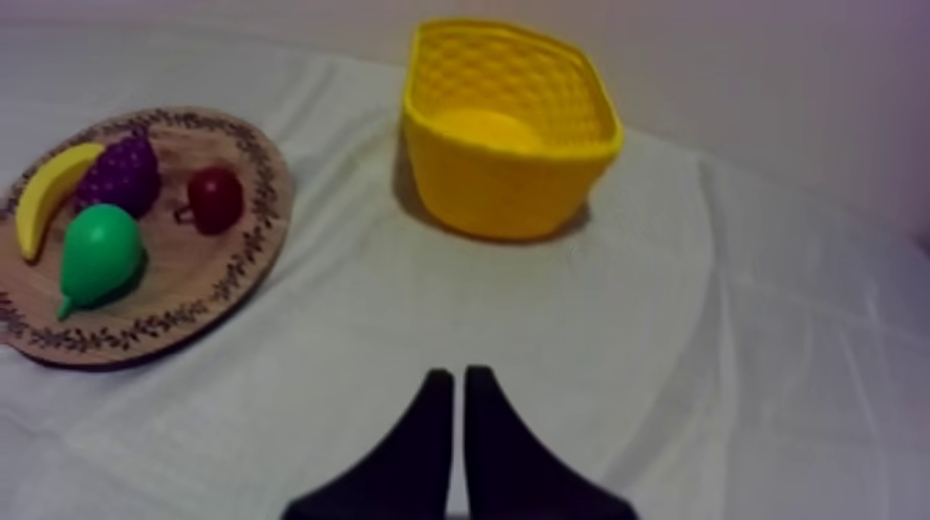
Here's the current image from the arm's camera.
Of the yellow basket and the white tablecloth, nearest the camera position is the white tablecloth.
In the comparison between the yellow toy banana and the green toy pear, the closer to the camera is the green toy pear.
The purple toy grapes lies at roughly 36.2 centimeters from the camera.
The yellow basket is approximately 16.4 centimeters in width.
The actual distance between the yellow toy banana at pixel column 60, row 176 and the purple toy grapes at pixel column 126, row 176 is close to 9.0 centimeters.
